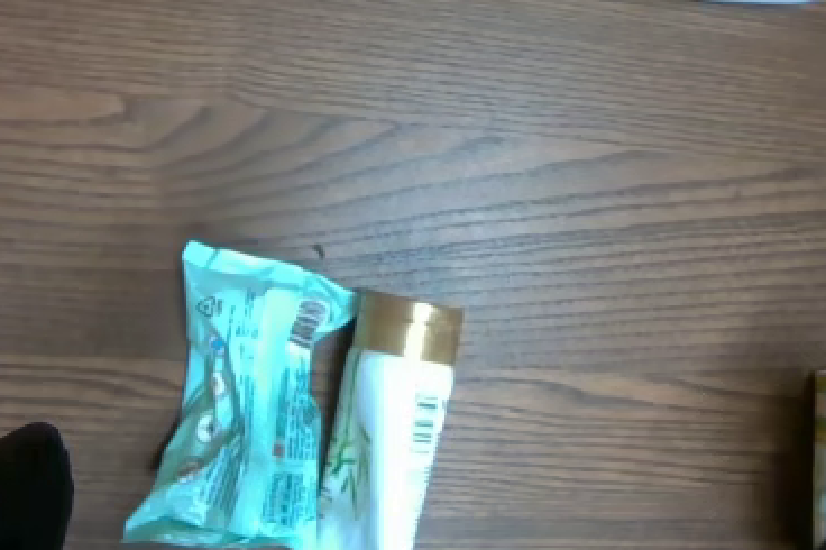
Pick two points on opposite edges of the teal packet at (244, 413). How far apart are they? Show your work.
True size ≈ 12.4 cm
Edge pixels: (216, 547), (277, 262)
Size in pixels = √((277 − 216)² + (547 − 262)²) = 291 px
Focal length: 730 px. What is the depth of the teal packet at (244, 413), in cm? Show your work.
Distance from the camera = focal length × true size / size in pixels = 730 × 12.4 / 291 = 31.1 cm
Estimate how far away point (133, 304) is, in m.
0.335
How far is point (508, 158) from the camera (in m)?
0.378
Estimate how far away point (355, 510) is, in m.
0.302
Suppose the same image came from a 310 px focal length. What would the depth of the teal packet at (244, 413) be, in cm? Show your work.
Distance from the camera = focal length × true size / size in pixels = 310 × 12.4 / 291 = 13.2 cm
